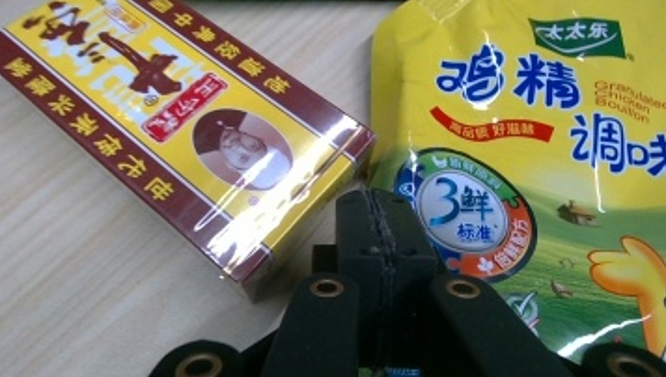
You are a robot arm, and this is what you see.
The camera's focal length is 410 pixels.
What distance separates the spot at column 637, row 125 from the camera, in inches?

5.1 in.

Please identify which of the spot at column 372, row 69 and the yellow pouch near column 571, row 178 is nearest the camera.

The yellow pouch near column 571, row 178.

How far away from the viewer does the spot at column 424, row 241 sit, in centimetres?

8.0 cm.

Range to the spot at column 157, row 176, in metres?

0.112 m.

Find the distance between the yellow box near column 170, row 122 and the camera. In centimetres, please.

12.0 cm.

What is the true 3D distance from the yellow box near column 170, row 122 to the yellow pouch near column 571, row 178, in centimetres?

12.0 cm.

